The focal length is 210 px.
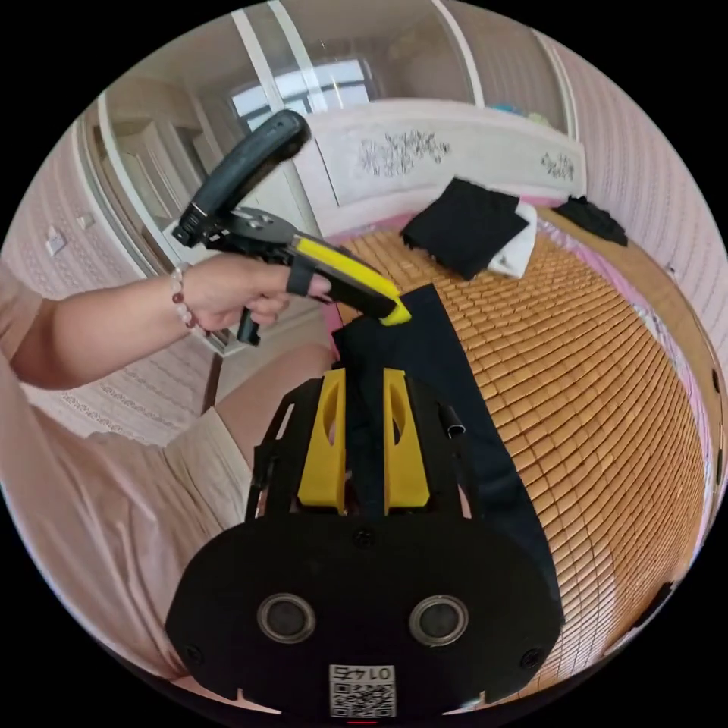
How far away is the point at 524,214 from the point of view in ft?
1.449

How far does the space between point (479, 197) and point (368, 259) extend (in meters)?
0.428

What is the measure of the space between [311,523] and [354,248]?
2.874 feet

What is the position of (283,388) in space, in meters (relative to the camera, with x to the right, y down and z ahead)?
(-0.154, 0.031, 0.376)

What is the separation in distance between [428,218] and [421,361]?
0.439m

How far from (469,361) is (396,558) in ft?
1.373

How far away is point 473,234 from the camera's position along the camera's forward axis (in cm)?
46.3

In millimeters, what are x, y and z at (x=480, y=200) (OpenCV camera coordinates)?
(347, -523, 467)

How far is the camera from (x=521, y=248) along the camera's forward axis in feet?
1.450

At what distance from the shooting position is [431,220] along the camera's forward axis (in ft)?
1.647

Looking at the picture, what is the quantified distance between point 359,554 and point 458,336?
0.463 meters

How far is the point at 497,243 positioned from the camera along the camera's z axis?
1.448 ft

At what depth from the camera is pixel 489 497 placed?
0.828ft

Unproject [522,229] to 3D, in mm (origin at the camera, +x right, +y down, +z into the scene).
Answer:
(453, -415, 436)

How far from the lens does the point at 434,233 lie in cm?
50.0

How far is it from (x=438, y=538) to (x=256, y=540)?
47 millimetres

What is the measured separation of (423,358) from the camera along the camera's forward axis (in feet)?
1.352

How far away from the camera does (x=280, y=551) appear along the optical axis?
0.039 m
